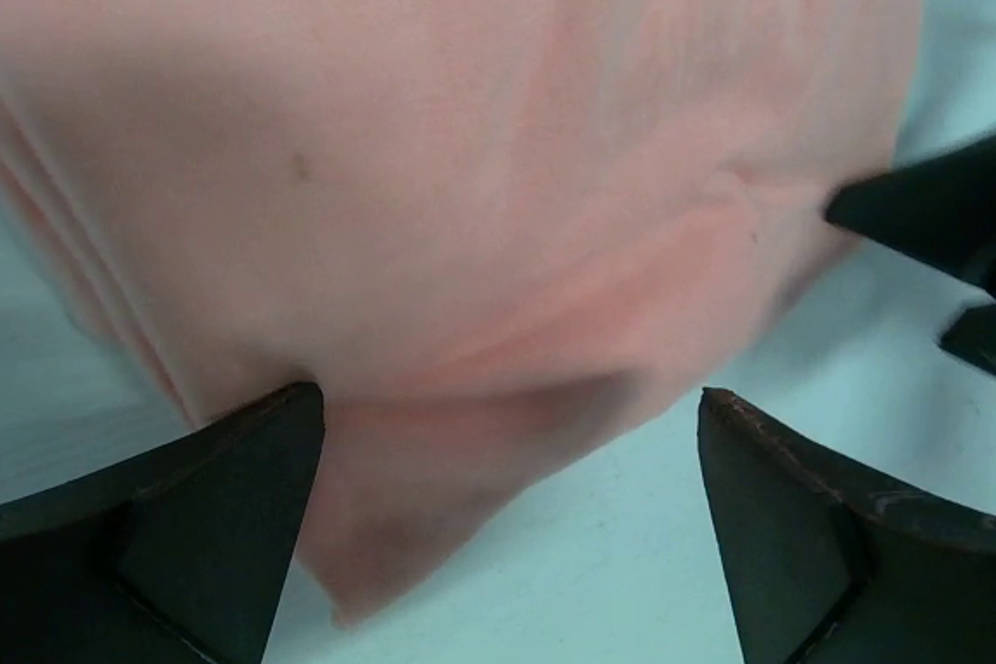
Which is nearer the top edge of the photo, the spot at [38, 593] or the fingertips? The fingertips
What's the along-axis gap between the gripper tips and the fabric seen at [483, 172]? Approx. 1.7 in
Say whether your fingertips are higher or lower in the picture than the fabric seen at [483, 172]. Lower
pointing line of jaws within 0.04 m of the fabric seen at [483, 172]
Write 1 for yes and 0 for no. 1
